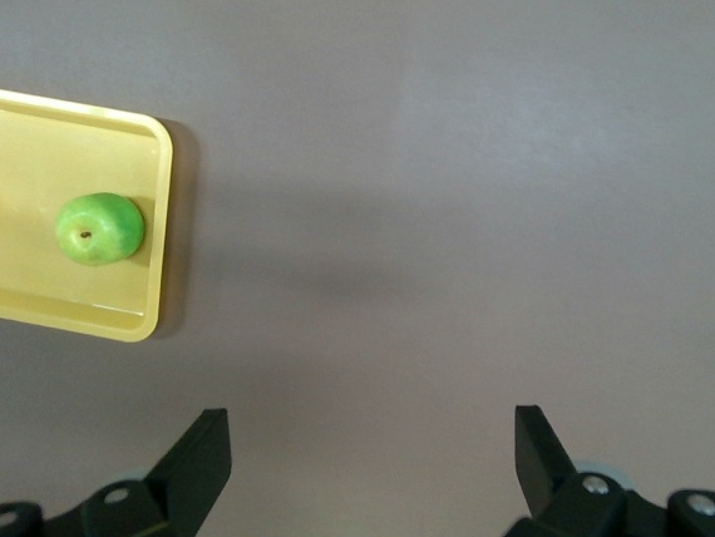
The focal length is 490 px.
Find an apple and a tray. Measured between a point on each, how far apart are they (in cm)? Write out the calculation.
Apple: at (98, 225), depth ~ 50.0 cm
Tray: at (65, 149), depth ~ 55.8 cm
Difference across the image ~ 11.7 cm
Depth difference = 55.8 - 50.0 = 5.8 cm
Distance = sqrt(difference across the image**2 + depth difference**2) = sqrt(11.7**2 + 5.8**2) = 13.1 cm
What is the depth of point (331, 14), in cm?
51.5
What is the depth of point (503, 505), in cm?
59.6
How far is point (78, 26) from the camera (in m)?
0.537
